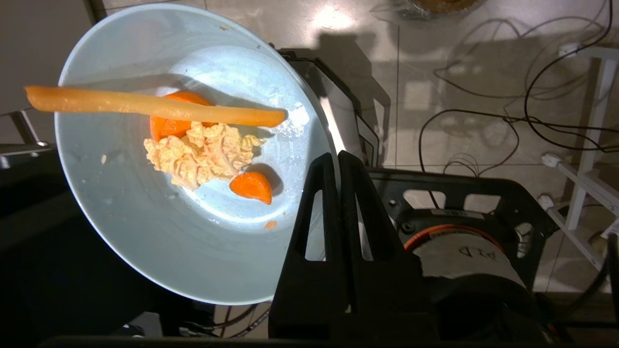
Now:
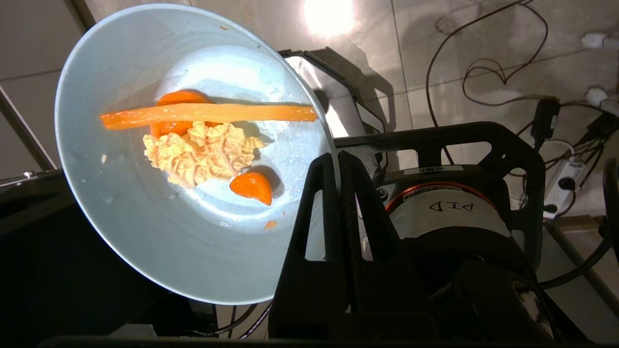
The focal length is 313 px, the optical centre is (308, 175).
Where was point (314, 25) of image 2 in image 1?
hidden
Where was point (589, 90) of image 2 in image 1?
[541, 196]
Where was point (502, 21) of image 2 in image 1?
[484, 128]
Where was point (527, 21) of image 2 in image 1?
[505, 132]
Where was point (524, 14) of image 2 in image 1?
[503, 127]
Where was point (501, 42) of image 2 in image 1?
[481, 143]
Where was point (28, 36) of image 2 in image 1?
[58, 61]
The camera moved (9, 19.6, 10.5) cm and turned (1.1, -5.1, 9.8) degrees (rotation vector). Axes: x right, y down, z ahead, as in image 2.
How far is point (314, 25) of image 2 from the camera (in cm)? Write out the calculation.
Same point in image 1: hidden, so can't triangulate
Depth by eye: about 98.6 cm
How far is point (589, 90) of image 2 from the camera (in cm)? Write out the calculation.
Same point in image 1: (541, 196)
Lens distortion: too large to triangulate
Depth by eye: about 90.5 cm
